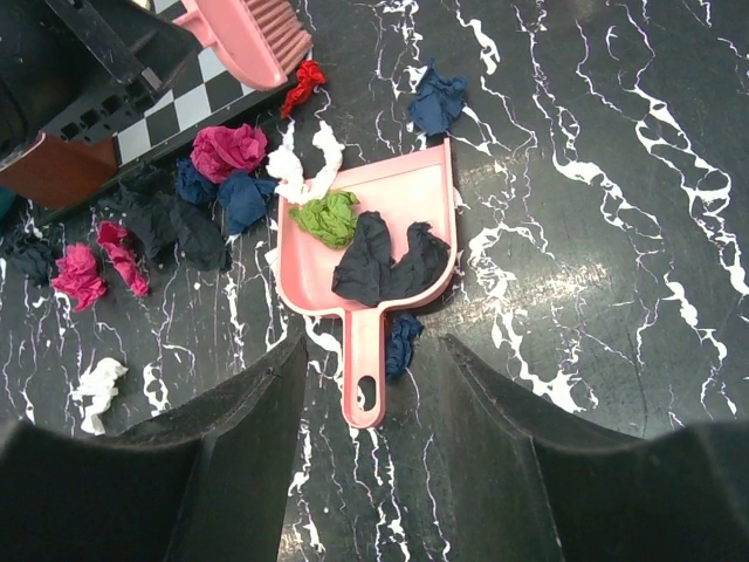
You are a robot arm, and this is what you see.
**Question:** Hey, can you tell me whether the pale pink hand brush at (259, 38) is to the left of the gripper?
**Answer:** Yep.

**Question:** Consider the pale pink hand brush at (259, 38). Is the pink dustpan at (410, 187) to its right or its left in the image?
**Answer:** right

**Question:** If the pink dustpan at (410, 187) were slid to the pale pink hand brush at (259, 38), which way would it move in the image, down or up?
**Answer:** up

